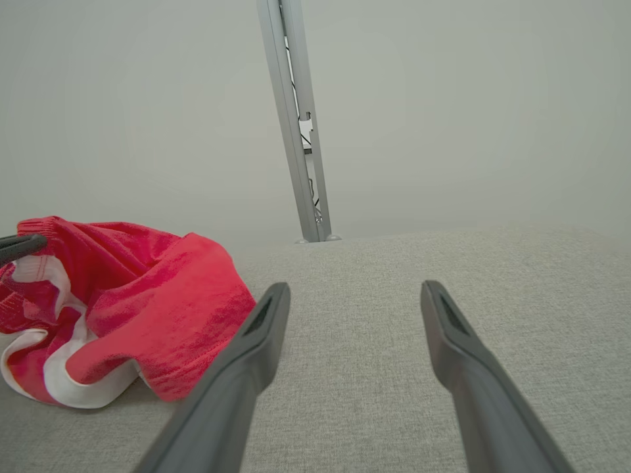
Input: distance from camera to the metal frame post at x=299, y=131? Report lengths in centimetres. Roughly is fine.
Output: around 67 cm
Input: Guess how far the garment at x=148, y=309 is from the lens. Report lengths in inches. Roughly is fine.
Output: around 8 in
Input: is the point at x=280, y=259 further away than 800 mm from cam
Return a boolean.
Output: false
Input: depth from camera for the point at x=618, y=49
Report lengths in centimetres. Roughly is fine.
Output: around 54 cm
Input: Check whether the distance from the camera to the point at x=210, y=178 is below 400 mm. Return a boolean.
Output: false
